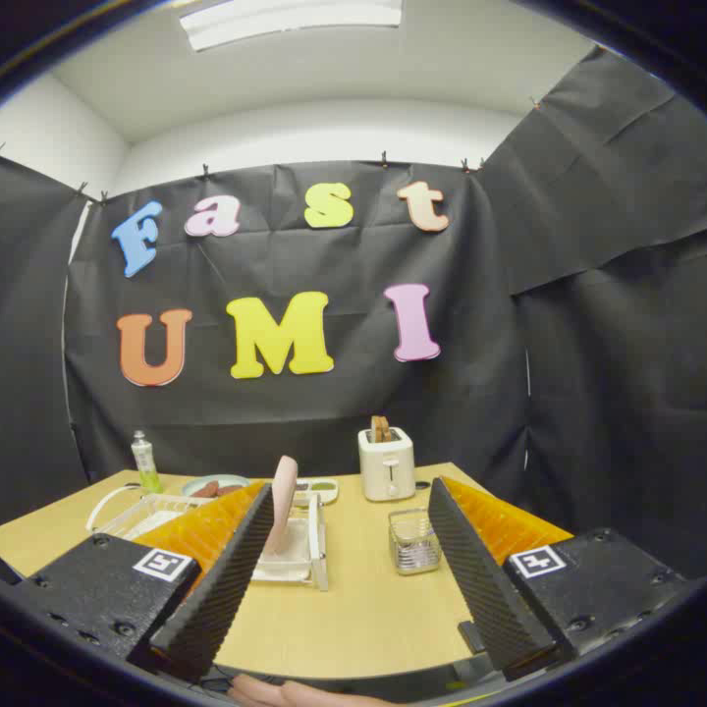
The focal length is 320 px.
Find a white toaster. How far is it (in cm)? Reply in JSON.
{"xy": [387, 462], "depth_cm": 68.0}
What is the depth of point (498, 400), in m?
1.044
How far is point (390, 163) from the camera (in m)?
1.120
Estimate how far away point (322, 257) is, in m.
1.057
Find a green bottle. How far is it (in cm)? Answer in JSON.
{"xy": [144, 462], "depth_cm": 66.8}
